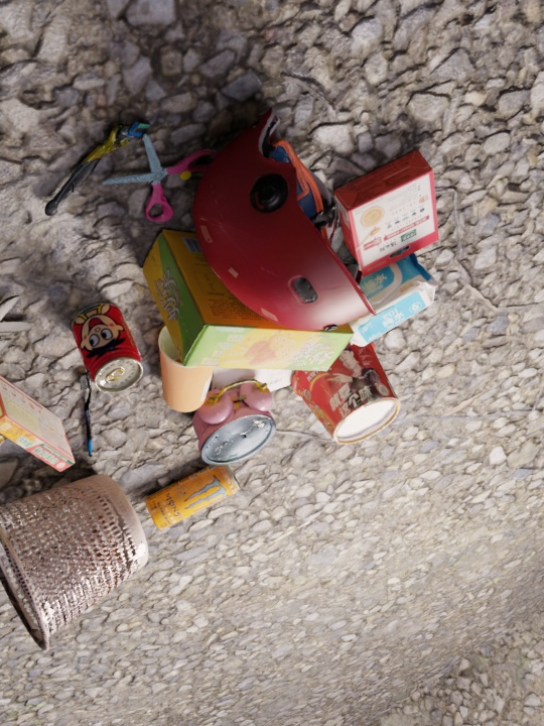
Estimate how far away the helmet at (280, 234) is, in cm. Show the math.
Endpoints: (238, 134), (335, 327)
True span ≈ 22.6 cm
Span in the image = √((335 − 238)² + (327 − 134)²) = 216 px
Focal length ≈ 920 px
Distance from the camera = focal length × true span / span in the image = 920 × 22.6 / 216 = 96.3 cm
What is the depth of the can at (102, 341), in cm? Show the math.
Endpoints: (92, 305), (123, 390)
True span ≈ 10.8 cm
Span in the image = √((123 − 92)² + (390 − 305)²) = 90 px
Distance from the camera = focal length × true span / span in the image = 920 × 10.8 / 90 = 110.4 cm
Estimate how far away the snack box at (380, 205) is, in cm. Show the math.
Endpoints: (340, 225), (434, 178)
True span ≈ 13.0 cm
Span in the image = √((434 − 340)² + (225 − 178)²) = 105 px
Distance from the camera = focal length × true span / span in the image = 920 × 13.0 / 105 = 113.9 cm
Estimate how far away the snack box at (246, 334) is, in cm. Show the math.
Endpoints: (144, 259), (328, 369)
True span ≈ 24.9 cm
Span in the image = √((328 − 144)² + (369 − 259)²) = 214 px
Distance from the camera = focal length × true span / span in the image = 920 × 24.9 / 214 = 107.0 cm
